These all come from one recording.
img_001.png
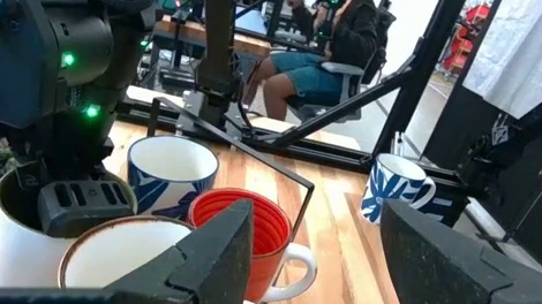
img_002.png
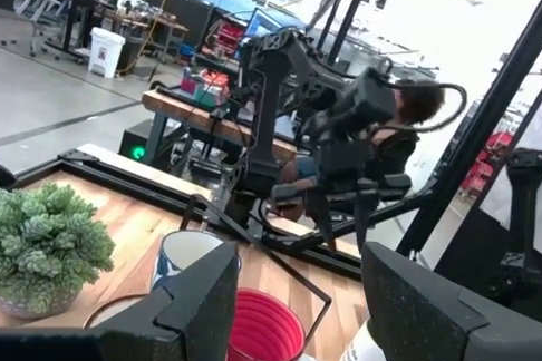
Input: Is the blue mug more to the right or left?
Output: left
